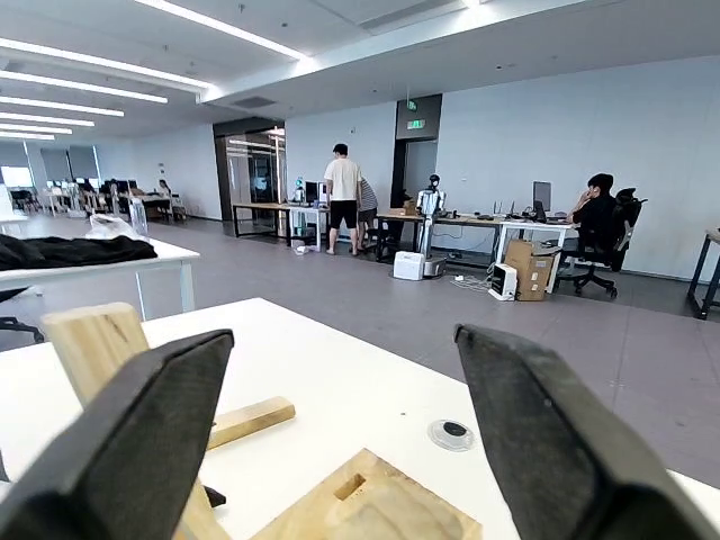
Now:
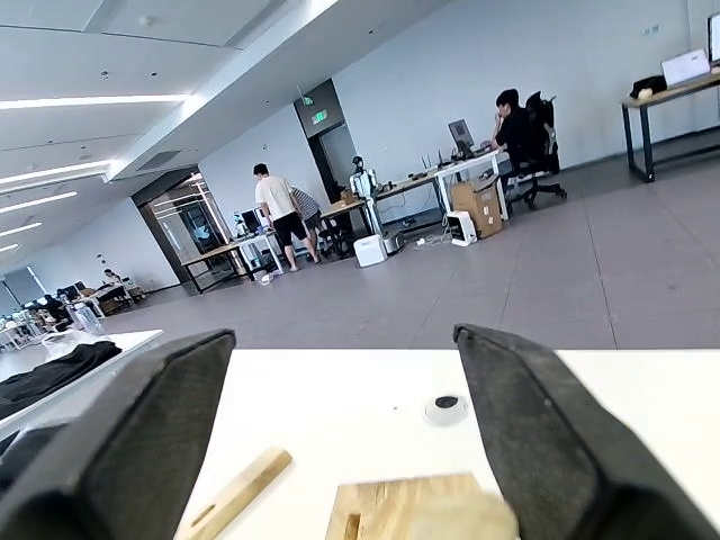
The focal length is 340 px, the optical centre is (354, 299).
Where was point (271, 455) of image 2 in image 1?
[279, 403]
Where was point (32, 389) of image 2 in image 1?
[66, 255]
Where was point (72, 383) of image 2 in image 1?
[105, 265]
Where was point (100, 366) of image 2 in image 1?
[135, 261]
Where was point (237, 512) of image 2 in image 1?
[235, 438]
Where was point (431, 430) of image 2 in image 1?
[435, 447]
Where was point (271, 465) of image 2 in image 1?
[276, 412]
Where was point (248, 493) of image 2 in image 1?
[248, 426]
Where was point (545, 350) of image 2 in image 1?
on the gripper
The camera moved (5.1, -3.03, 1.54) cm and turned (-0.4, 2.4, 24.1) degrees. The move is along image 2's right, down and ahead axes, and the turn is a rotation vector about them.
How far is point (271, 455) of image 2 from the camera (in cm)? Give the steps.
In image 1: (279, 403)
Lens distortion: small
Without the rotation = (279, 403) rotated by (0.4, -2.4, -24.1) degrees = (314, 426)
Disparity in x = 314 - 271 = 43 px
Pixels from centre = 314 - 354 = -40 px
Depth = (focal length * move right - pixels from centre * move ahead) / disparity = (340 * 5.1 - (-40) * 1.54) / 43 = (1734 - (-61.6)) / 43 = 1795.6 / 43 = 41.8 cm
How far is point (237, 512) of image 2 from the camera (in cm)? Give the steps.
In image 1: (235, 438)
Lens distortion: small
Without the rotation = (235, 438) rotated by (0.4, -2.4, -24.1) degrees = (287, 477)
Disparity in x = 287 - 237 = 50 px
Pixels from centre = 287 - 354 = -67 px
Depth = (focal length * move right - pixels from centre * move ahead) / disparity = (340 * 5.1 - (-67) * 1.54) / 50 = (1734 - (-103.18)) / 50 = 1837.18 / 50 = 36.7 cm
